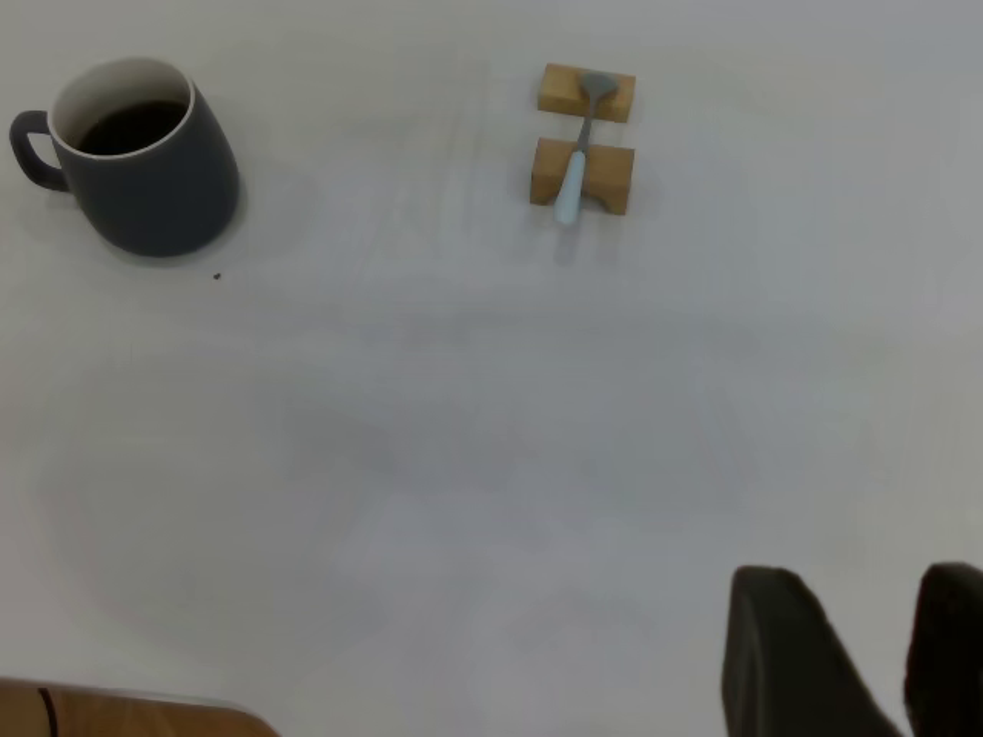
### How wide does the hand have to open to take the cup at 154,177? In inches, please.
3.5 inches

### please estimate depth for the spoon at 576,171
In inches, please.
22.2 inches

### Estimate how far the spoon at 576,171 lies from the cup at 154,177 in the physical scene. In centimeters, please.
24.1 centimeters

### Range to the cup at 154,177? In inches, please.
20.2 inches

